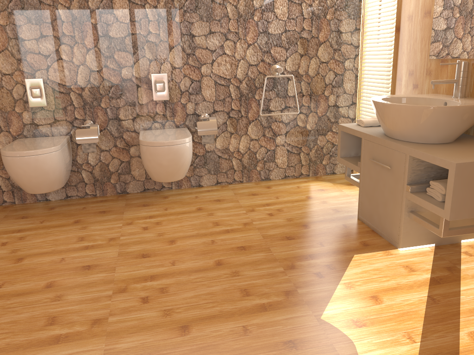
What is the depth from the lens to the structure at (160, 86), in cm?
311.7
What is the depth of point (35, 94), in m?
2.944
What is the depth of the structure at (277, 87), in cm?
325.2
